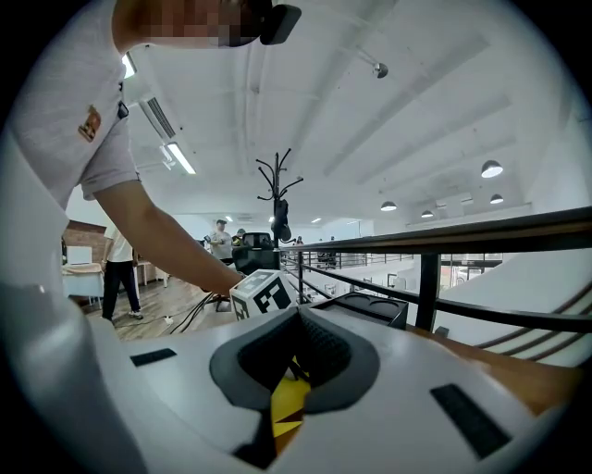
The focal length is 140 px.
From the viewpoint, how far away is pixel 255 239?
159.9 cm

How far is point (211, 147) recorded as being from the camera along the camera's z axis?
299.8cm

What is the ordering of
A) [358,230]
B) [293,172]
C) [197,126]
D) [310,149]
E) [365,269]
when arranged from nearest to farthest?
[197,126] → [310,149] → [293,172] → [365,269] → [358,230]

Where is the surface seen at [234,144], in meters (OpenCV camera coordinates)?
(-1.644, -2.415, 3.099)

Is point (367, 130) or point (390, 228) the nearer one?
point (367, 130)

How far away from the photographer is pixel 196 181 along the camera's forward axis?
4.044m

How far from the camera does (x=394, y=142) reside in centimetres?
313.3

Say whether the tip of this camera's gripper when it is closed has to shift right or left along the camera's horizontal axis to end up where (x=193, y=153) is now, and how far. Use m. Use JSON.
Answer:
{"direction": "left", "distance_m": 2.844}

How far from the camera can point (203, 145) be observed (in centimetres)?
284.6

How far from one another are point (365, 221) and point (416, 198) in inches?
118.88

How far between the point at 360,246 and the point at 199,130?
3.965 m

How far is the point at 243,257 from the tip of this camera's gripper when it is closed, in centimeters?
164.1

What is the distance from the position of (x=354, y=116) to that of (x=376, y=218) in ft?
16.986

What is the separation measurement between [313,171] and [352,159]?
5.006 feet

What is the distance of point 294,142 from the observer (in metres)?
3.433

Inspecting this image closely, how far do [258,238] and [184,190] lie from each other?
14.735 feet

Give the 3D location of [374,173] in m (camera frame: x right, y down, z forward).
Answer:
(3.021, -2.488, 4.811)

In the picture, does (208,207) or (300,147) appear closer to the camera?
(300,147)

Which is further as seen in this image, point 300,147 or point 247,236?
point 300,147

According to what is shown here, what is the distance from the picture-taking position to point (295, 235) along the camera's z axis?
6201 millimetres

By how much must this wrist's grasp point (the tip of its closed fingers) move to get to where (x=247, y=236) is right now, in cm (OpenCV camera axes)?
(-58.2, -5.7, 149.4)

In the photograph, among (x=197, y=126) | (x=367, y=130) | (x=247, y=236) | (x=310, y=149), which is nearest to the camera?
(x=247, y=236)

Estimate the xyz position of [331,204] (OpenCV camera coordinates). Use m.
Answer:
(1.443, -1.375, 5.681)

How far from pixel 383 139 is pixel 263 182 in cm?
413.2

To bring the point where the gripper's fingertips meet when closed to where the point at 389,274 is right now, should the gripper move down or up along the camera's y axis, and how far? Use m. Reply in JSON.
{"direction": "down", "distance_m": 1.894}

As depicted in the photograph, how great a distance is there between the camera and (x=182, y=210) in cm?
405.3

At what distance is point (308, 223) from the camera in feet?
20.428
